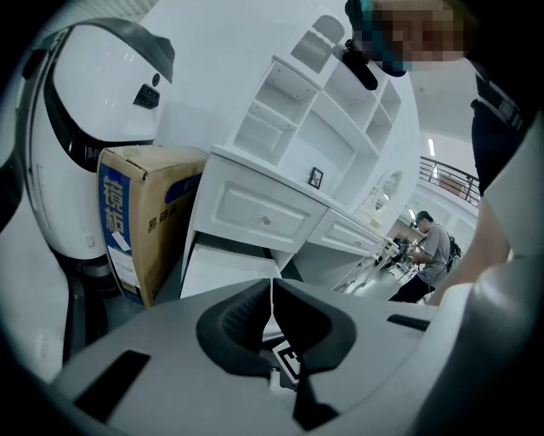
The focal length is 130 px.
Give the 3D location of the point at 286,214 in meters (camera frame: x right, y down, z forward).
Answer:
(0.042, -0.006, 0.398)

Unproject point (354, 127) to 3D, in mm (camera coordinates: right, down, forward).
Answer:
(555, -605, 684)

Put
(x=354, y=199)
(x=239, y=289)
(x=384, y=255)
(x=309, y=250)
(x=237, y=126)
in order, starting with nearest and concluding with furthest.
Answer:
(x=239, y=289) < (x=237, y=126) < (x=354, y=199) < (x=309, y=250) < (x=384, y=255)

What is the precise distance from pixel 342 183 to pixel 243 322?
1340 millimetres

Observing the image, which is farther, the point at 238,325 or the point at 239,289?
the point at 239,289

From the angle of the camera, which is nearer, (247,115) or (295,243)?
(295,243)

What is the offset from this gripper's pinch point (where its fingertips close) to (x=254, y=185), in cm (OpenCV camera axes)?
(-5.5, -13.4, 21.8)

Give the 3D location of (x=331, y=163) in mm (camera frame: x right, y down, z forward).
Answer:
(532, -467, 1043)

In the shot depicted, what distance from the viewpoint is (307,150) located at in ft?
3.053

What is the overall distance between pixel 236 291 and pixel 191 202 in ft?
1.913

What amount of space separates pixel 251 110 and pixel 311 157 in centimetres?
57.9

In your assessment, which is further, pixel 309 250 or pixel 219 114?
pixel 309 250

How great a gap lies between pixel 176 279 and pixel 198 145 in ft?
2.785

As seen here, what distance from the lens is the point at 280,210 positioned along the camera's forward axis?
1.270 feet

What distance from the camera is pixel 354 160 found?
1050 millimetres

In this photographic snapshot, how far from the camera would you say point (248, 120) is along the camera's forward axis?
722 mm

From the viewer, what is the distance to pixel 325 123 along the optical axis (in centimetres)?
84.3

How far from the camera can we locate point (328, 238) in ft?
1.673

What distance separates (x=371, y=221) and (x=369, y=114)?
4.072 feet

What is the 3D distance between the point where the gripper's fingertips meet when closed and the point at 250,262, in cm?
43.7

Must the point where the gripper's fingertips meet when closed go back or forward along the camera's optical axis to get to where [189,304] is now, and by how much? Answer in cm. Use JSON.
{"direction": "back", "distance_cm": 5.1}

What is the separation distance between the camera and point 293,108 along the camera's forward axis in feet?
2.394

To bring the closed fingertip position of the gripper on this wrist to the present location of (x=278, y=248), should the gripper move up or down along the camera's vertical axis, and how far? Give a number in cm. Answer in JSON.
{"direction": "down", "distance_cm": 6.4}

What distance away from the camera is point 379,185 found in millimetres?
1319

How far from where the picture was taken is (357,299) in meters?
0.063

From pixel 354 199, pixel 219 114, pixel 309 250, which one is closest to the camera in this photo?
pixel 219 114

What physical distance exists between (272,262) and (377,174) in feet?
5.322
